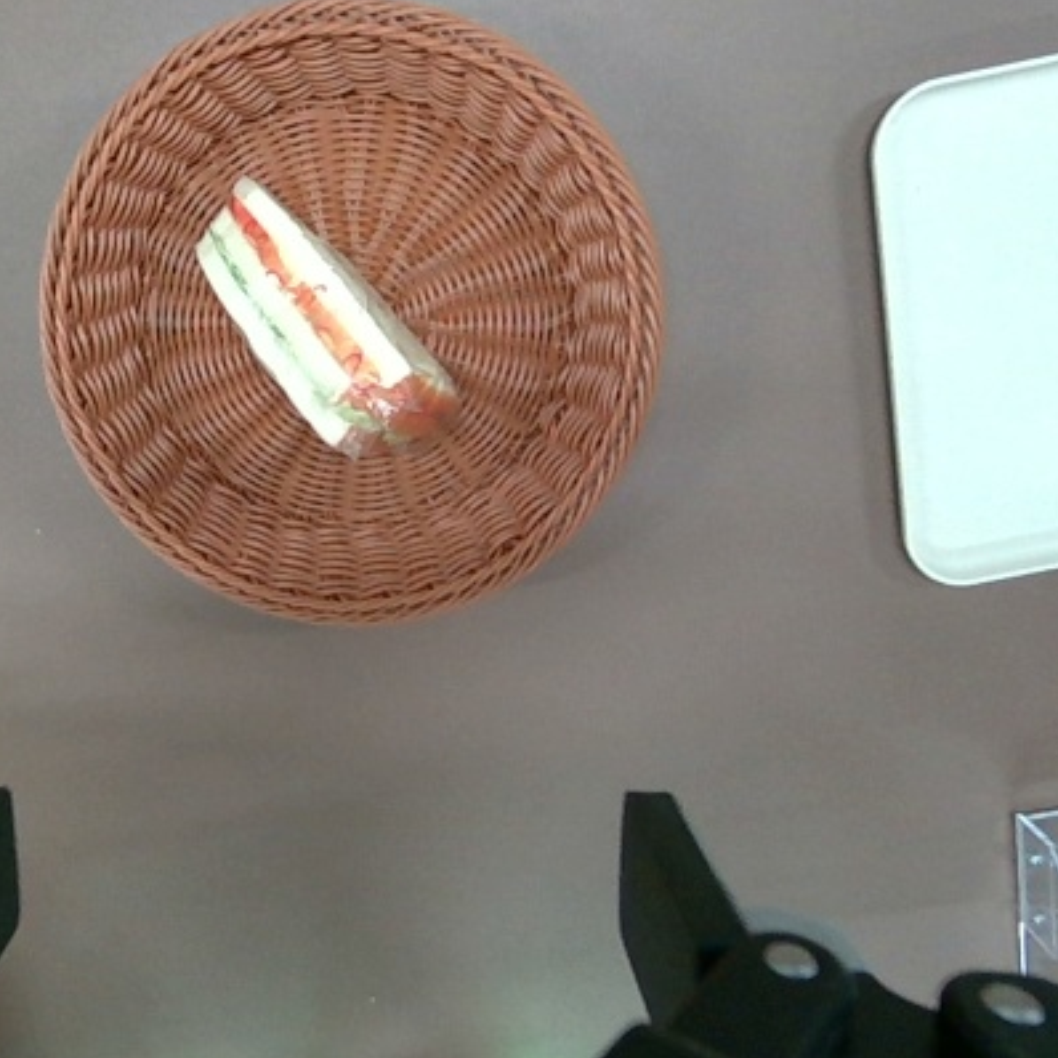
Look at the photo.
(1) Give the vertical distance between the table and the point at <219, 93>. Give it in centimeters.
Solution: 3.6 cm
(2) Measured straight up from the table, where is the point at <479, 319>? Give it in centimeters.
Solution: 1.6 cm
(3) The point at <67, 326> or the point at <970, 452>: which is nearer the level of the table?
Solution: the point at <970, 452>
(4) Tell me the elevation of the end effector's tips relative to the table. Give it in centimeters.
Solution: 39.5 cm
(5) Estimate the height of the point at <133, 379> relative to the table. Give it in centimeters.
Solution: 2.0 cm
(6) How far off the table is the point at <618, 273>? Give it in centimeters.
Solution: 4.9 cm
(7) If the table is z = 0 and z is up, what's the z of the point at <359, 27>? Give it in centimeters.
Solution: 5.9 cm
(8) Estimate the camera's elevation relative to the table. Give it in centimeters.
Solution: 54.1 cm
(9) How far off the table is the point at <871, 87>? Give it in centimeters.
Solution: 0.0 cm
